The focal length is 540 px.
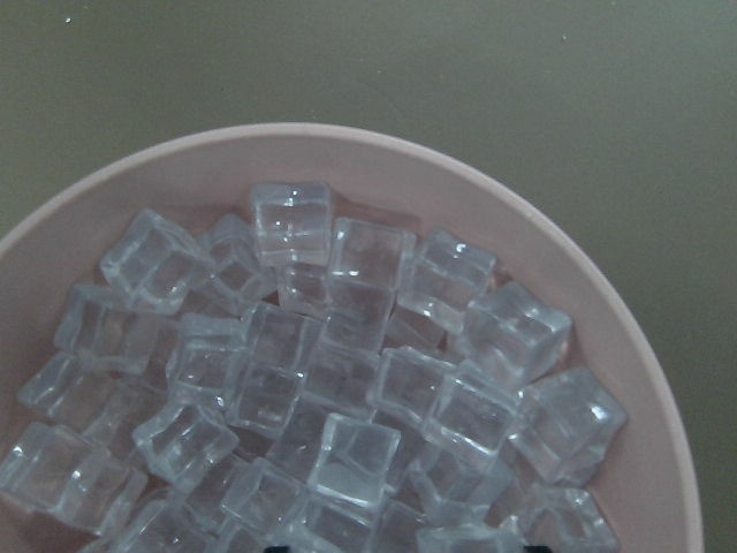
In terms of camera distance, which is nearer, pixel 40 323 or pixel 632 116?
pixel 40 323

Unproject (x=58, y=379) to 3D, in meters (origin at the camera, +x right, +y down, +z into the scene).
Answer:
(-0.097, 0.031, 0.167)

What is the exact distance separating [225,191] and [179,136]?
0.104m

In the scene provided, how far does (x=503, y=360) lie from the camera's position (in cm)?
15.9

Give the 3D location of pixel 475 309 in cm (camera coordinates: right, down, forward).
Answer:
(3.2, 0.9, 16.1)

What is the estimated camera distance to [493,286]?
164mm

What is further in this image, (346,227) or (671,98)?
(671,98)

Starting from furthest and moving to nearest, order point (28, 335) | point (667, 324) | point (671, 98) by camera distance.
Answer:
point (671, 98) → point (667, 324) → point (28, 335)

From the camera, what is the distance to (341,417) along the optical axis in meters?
0.174

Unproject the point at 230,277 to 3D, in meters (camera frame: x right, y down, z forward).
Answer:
(-0.045, -0.001, 0.174)

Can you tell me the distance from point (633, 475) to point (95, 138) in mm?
259

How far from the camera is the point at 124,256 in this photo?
0.537 feet

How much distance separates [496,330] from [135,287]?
0.364ft

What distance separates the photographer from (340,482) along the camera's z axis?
0.167 metres

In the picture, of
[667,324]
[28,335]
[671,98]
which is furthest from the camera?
[671,98]

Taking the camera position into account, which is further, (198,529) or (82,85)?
(82,85)

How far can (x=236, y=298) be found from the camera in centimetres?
17.7

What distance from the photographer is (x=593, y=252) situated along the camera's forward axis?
0.241 m

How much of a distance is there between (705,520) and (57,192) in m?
0.316

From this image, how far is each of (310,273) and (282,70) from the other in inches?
5.17

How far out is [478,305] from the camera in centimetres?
16.1

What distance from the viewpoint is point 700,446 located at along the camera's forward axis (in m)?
0.224

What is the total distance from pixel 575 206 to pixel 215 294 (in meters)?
0.165
